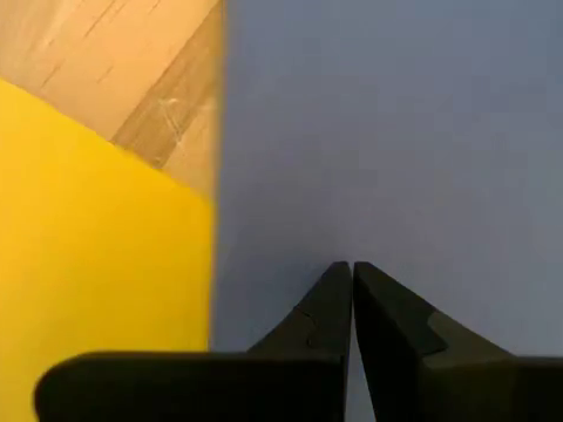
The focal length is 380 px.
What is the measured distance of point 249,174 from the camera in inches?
4.17

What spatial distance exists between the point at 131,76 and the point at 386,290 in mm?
85

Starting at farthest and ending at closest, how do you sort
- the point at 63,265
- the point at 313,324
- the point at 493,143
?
1. the point at 493,143
2. the point at 63,265
3. the point at 313,324

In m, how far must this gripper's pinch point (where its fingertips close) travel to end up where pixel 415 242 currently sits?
0.027

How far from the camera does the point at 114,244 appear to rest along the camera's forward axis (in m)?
0.099

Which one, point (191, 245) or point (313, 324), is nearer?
point (313, 324)

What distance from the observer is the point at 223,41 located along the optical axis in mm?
109

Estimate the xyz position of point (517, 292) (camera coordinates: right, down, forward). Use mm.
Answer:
(78, 27, 120)

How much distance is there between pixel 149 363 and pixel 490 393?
32 millimetres

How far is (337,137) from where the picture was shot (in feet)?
0.365

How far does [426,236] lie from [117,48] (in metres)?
0.103

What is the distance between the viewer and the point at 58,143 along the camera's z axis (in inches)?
3.93

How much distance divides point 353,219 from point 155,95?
0.065 m

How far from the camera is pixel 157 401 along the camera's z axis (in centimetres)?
3.6

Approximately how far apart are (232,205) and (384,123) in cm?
5.2

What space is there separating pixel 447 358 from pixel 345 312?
0.022m

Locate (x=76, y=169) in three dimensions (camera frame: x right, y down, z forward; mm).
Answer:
(-52, -11, 100)

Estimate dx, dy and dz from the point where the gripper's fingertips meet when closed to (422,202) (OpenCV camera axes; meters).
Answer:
(0.027, -0.023, 0.007)

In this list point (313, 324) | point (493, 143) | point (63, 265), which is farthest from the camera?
point (493, 143)

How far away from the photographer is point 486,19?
0.408ft

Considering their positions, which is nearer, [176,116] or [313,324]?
[313,324]

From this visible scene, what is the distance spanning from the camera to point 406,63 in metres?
0.118

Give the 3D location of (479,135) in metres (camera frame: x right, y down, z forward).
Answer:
(0.064, -0.025, 0.119)

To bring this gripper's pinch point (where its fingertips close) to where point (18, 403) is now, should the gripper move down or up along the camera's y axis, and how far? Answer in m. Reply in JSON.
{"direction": "down", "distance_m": 0.027}

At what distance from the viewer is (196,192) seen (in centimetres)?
10.3

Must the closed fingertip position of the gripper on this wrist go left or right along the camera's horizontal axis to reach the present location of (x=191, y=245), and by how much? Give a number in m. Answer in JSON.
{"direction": "left", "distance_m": 0.041}
